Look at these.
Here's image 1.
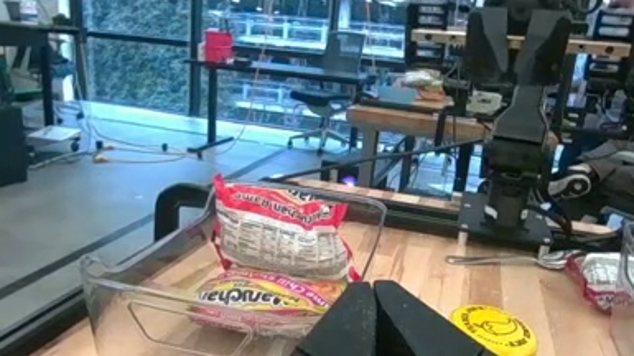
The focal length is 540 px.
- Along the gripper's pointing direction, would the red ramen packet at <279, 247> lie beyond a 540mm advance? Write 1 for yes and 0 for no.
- 0
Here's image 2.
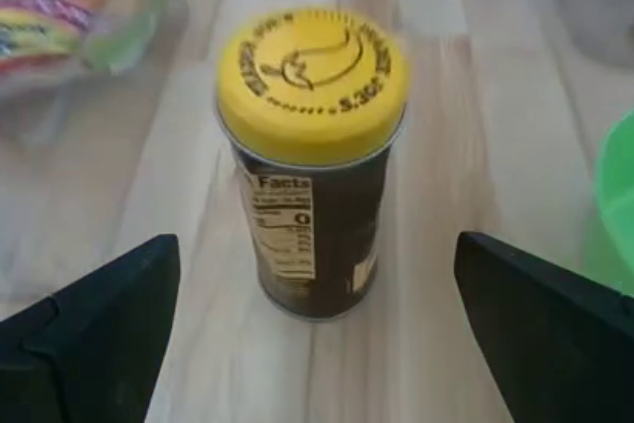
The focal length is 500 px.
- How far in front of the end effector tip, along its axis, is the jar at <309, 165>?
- 14mm
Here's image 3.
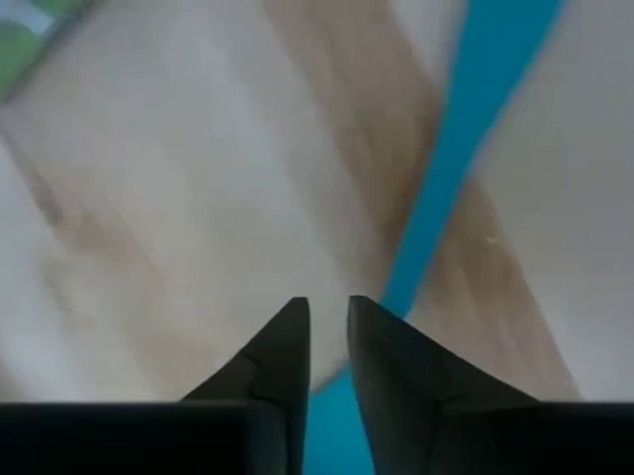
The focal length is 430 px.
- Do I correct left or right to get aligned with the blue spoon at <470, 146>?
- Right
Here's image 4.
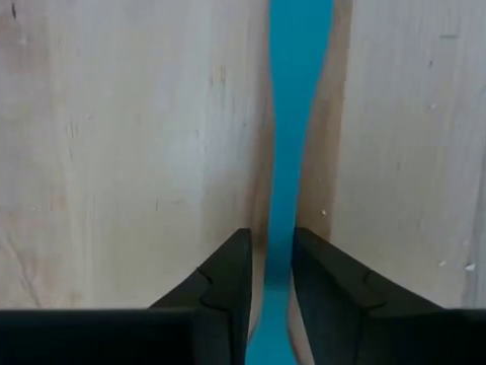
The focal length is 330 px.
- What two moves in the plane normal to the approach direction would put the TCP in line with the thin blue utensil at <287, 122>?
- 3mm to the right, 39mm up
